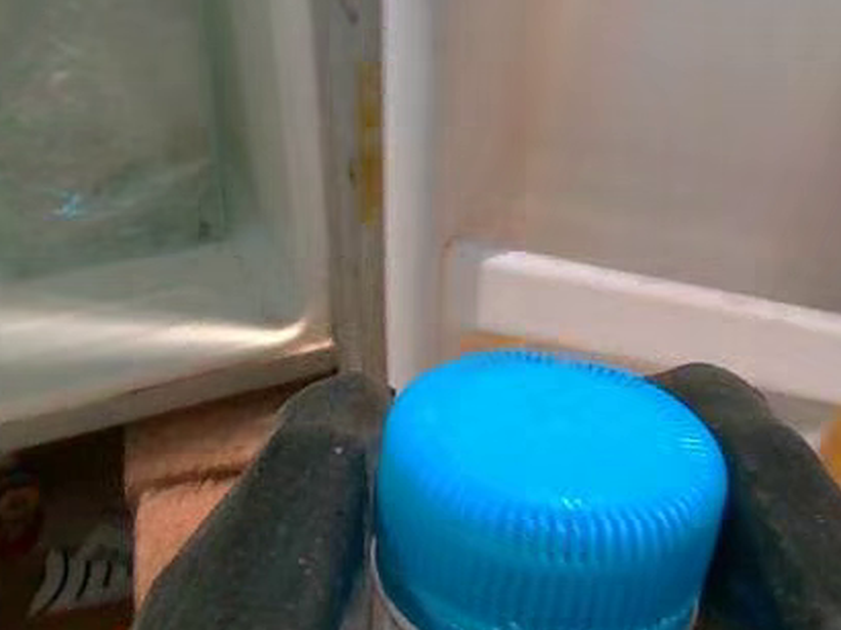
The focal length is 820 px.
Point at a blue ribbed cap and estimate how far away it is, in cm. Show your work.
Position in the image: (553, 487)
Opposite edges: (376, 483), (711, 550)
Size in pixels = √((711 - 376)² + (550 - 483)²) = 342 px
Real size ≈ 2.9 cm
Depth = focal length × real size / size in pixels = 820 × 2.9 / 342 = 7.0 cm
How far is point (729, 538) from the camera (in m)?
0.07
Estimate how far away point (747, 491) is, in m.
0.07
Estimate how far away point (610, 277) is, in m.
0.21
